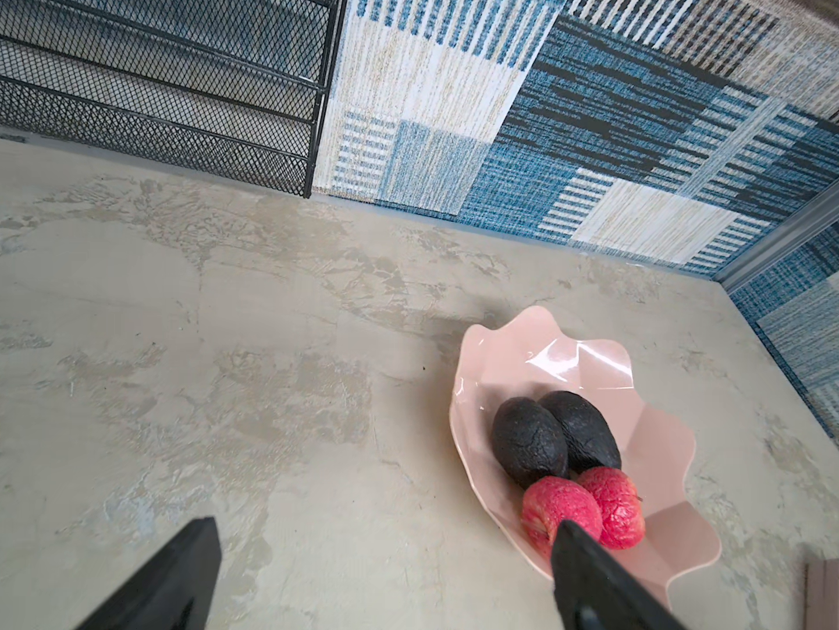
The salmon-pink fruit bowl seen at (x=522, y=358) within 200 millimetres of the fingers' ends?
[a] Yes
[b] No
Answer:
[b]
